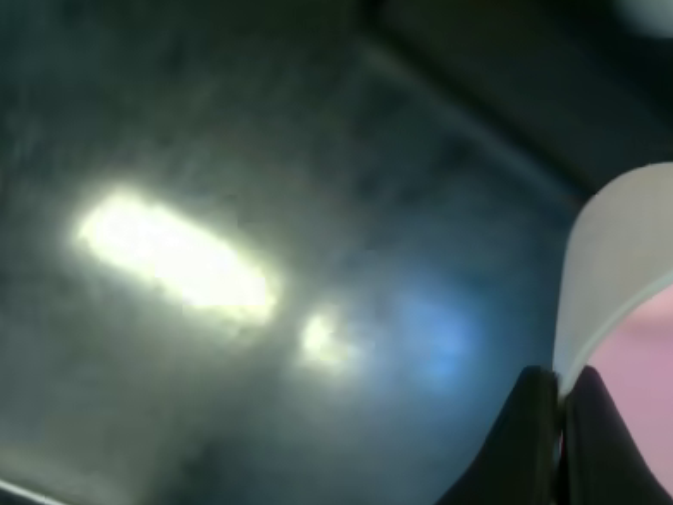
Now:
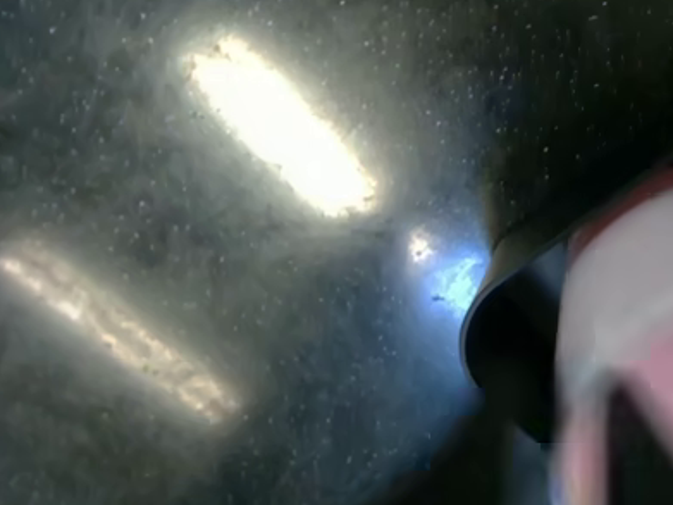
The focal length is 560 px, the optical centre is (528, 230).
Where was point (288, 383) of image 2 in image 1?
[261, 132]
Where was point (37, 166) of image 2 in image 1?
[91, 15]
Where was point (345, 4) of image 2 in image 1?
out of view
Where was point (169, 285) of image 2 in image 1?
[178, 78]
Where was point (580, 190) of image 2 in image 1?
out of view
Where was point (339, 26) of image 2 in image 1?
out of view
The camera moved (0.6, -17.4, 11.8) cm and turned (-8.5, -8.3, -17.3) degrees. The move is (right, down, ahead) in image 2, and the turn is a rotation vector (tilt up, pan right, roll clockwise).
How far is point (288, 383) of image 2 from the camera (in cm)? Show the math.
In image 1: (261, 132)
Lens distortion: small
Without the rotation = (261, 132) rotated by (8.5, 8.3, 17.3) degrees = (396, -12)
Disparity in y = -12 - 383 = -395 px
Pixels from centre = -12 - 230 = -242 px
Depth = (focal length * move down - pixels from centre * move ahead) / disparity = (560 * (-17.4) - (-242) * 11.8) / (-395) = (-9744 - (-2855.6)) / (-395) = -6888.4 / (-395) = 17.4 cm
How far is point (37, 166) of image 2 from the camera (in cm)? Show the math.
In image 1: (91, 15)
Lens distortion: small
Without the rotation = (91, 15) rotated by (8.5, 8.3, 17.3) degrees = (270, -173)
Disparity in y = -173 - 166 = -339 px
Pixels from centre = -173 - 230 = -403 px
Depth = (focal length * move down - pixels from centre * move ahead) / disparity = (560 * (-17.4) - (-403) * 11.8) / (-339) = (-9744 - (-4755.4)) / (-339) = -4988.6 / (-339) = 14.7 cm
